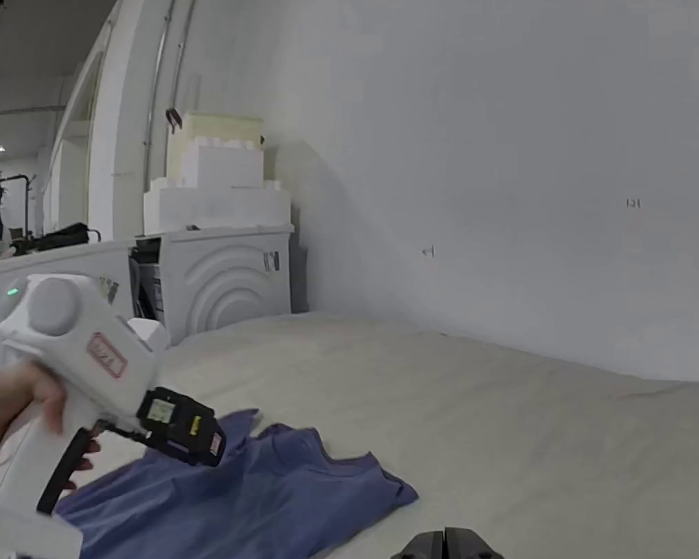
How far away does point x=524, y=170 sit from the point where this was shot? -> ~1054 millimeters
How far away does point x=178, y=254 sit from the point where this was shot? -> ~1264 millimeters
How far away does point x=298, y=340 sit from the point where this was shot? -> ~1108 millimeters
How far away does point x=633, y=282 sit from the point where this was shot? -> ~844 millimeters
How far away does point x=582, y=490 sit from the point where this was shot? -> ~379 millimeters
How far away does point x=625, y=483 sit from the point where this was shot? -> ~372 millimeters
